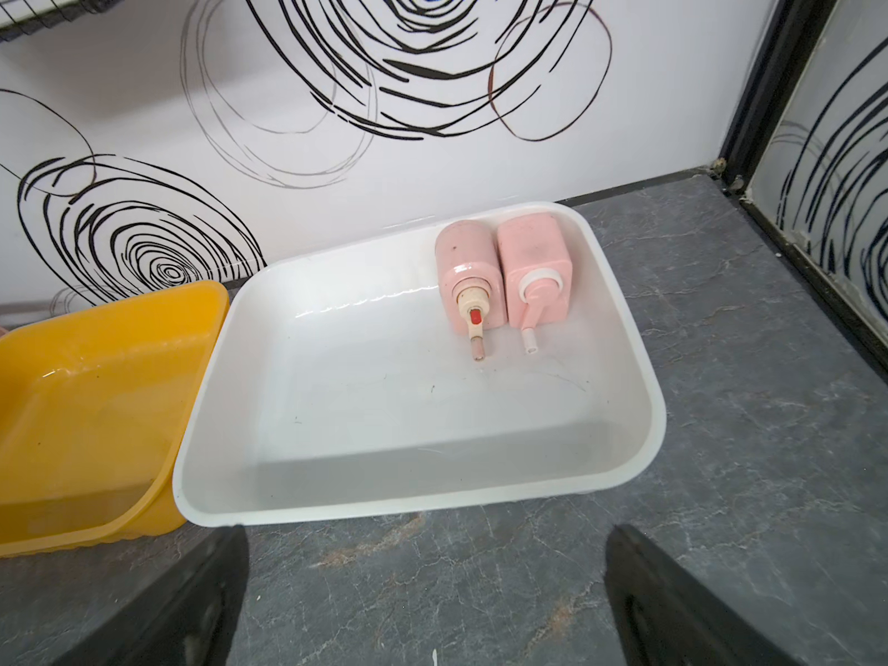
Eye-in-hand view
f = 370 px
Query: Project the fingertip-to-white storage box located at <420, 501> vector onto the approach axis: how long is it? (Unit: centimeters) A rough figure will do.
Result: Around 10 cm forward.
